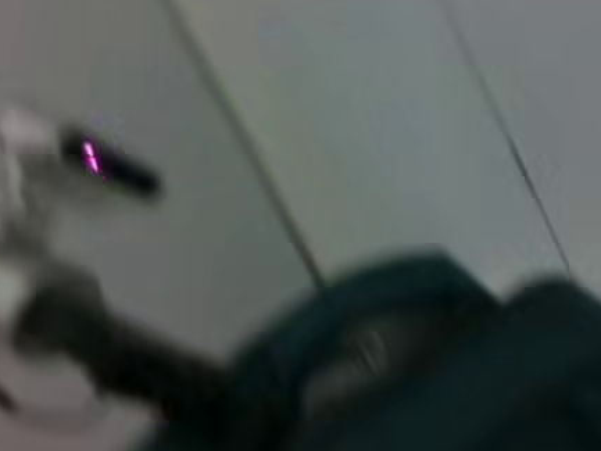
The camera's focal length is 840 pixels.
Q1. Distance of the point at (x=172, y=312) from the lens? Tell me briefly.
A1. It's roughly 1.4 metres from the lens.

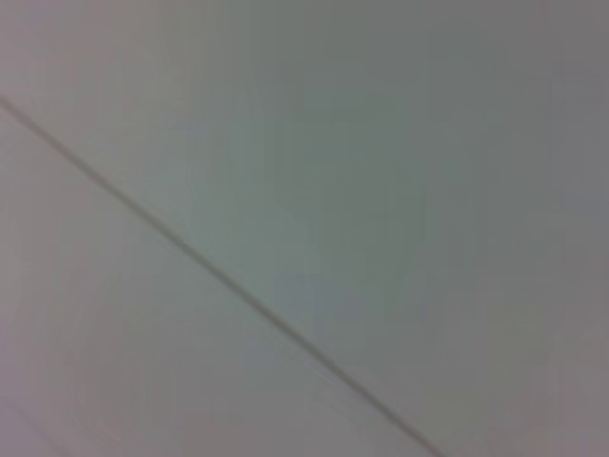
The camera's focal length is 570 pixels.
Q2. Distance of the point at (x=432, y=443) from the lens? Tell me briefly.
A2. It's roughly 0.5 metres from the lens.

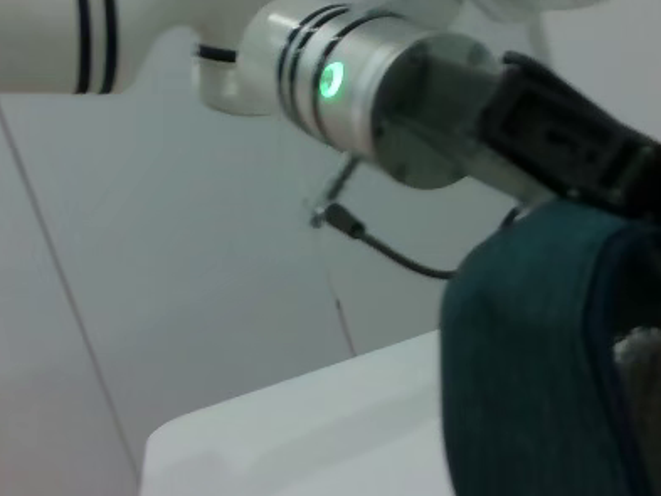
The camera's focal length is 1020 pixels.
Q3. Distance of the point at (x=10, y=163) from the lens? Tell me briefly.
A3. It's roughly 1.4 metres from the lens.

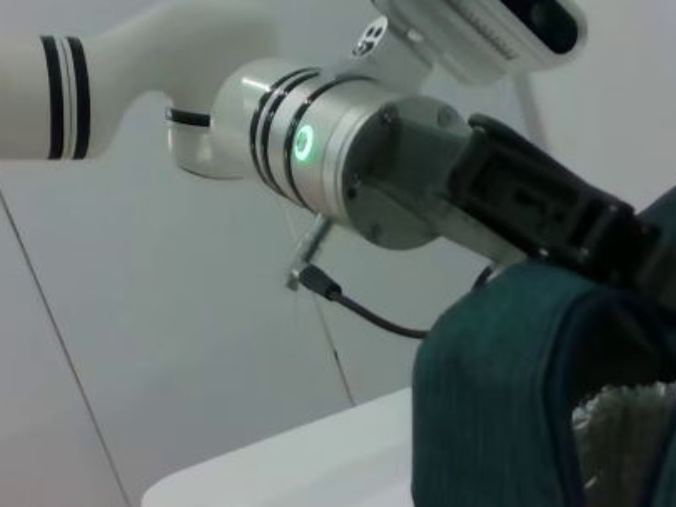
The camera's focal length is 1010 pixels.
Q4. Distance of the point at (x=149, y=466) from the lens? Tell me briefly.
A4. It's roughly 1.5 metres from the lens.

